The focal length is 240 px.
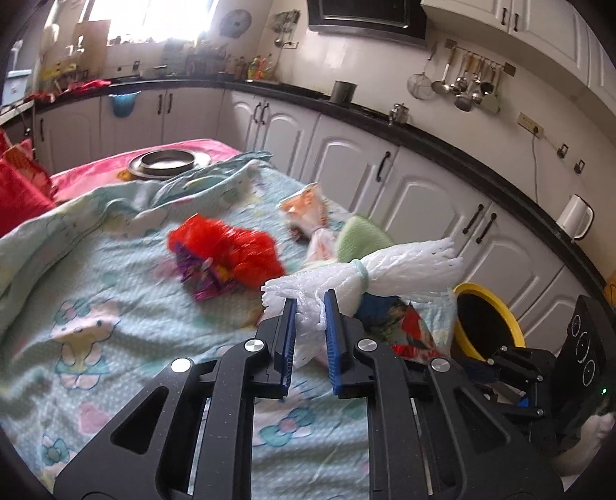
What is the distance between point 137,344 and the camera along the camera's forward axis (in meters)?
0.163

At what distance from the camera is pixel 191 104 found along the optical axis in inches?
46.22

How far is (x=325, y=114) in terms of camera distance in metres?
0.928

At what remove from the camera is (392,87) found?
115.1 centimetres

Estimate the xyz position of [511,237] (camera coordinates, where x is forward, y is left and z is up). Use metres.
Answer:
(0.598, -0.706, 0.027)

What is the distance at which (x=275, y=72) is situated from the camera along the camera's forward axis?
1.604 m

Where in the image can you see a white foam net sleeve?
(400, 269)

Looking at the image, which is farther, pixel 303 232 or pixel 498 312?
pixel 498 312

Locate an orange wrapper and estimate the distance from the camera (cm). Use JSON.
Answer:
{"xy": [308, 208], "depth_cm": 34.6}

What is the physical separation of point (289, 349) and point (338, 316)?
0.089 ft

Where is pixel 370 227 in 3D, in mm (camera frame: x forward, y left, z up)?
(246, -66, 19)

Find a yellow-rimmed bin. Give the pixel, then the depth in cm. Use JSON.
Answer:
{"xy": [489, 323], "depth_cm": 48.8}

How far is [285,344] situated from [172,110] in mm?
1559

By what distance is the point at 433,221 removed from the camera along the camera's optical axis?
794 mm

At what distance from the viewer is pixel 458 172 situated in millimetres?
659

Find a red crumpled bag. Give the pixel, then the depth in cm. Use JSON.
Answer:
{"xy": [231, 250], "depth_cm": 24.9}

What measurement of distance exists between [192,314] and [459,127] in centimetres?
144.3

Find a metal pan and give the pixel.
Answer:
[166,162]

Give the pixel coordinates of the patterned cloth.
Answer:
(96, 300)

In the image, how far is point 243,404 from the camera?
50mm

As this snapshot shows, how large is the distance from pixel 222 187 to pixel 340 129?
0.715 meters

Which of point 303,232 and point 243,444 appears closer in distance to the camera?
point 243,444

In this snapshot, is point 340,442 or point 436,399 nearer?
point 436,399
